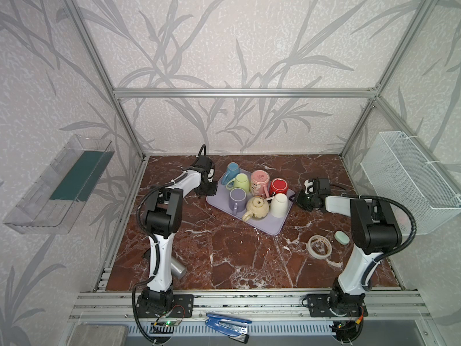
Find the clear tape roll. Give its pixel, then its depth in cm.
(319, 247), 89.6 cm
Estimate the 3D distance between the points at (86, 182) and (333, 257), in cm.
94.3
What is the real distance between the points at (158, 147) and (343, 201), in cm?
100.6
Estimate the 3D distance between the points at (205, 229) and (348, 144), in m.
0.917
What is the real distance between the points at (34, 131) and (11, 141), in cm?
8.5
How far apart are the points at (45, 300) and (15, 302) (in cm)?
10.0
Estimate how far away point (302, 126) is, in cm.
115.1
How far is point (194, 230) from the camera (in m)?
0.946
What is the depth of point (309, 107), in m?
1.062
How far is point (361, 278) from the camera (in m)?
0.594
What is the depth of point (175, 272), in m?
0.794
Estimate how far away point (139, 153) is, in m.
1.231
